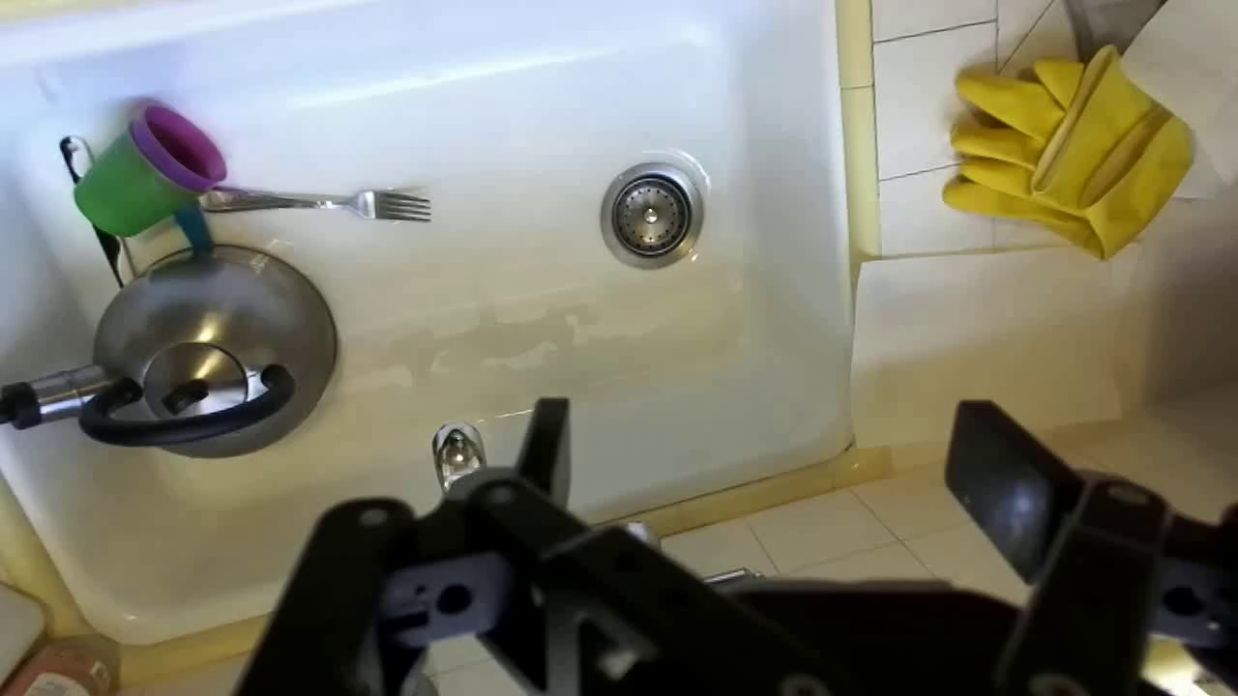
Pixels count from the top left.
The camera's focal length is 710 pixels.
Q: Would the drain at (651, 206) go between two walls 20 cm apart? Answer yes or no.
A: Yes
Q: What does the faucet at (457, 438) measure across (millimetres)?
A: Approximately 27 mm
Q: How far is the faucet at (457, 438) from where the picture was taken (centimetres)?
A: Approximately 39.6 cm
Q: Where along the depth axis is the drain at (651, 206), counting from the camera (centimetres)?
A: Approximately 75.6 cm
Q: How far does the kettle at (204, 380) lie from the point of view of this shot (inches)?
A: Approximately 22.5 in
